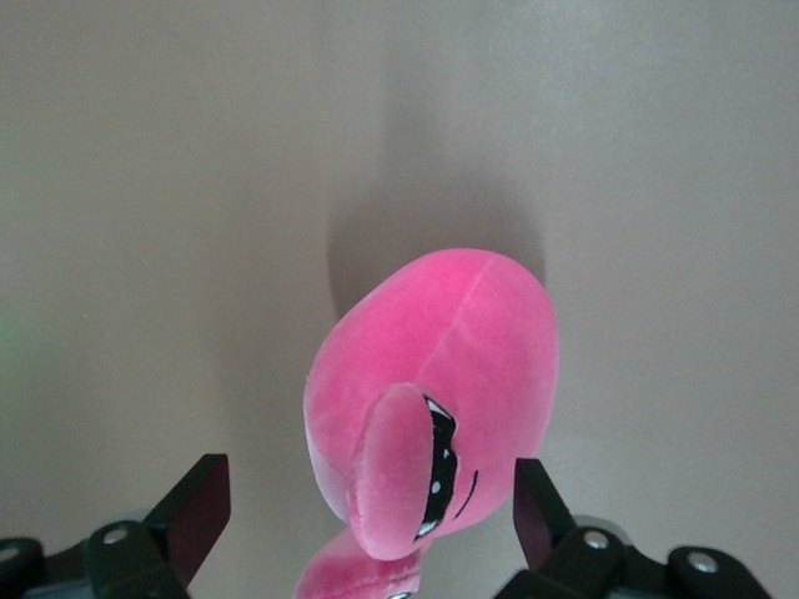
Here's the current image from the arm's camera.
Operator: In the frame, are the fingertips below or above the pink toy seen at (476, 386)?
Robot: Below
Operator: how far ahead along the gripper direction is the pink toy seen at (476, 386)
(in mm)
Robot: Approx. 64 millimeters
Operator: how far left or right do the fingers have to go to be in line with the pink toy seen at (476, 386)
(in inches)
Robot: Right: 1.7 inches
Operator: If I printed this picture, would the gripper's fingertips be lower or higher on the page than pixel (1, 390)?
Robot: Lower
